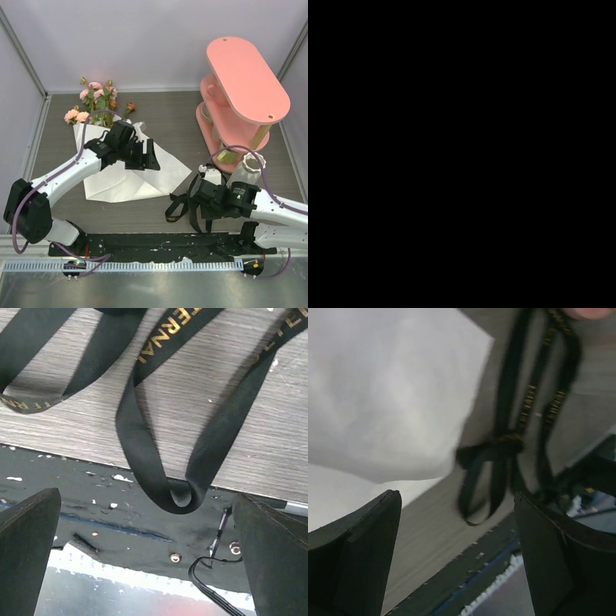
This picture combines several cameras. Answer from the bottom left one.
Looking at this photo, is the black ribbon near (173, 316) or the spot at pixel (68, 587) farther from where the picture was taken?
spot at pixel (68, 587)
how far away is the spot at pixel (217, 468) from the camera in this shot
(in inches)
8.9
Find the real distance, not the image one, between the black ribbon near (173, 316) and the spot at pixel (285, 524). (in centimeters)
14.0
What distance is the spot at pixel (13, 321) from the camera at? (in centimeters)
19.9
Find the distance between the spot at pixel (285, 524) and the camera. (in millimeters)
99
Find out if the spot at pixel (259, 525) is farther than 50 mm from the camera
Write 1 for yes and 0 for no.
1
